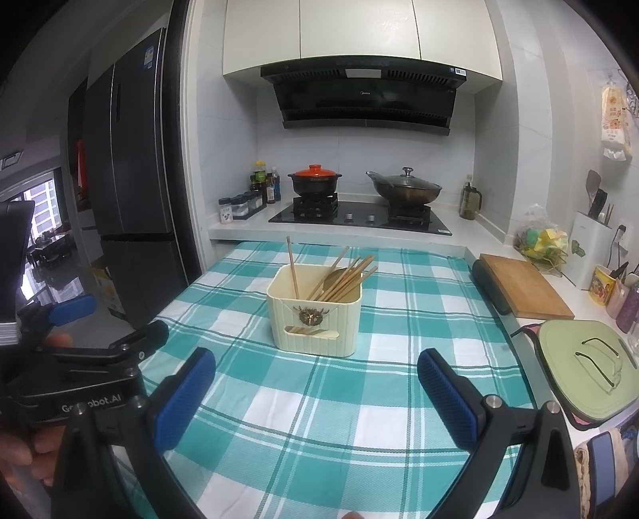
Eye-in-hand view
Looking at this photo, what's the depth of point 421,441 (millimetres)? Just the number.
273
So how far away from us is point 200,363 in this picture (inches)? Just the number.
3.9
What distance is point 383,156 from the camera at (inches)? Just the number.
46.8
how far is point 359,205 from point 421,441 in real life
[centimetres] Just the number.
113.8
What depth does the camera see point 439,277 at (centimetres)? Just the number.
68.0
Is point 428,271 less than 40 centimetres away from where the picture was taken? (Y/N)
N.
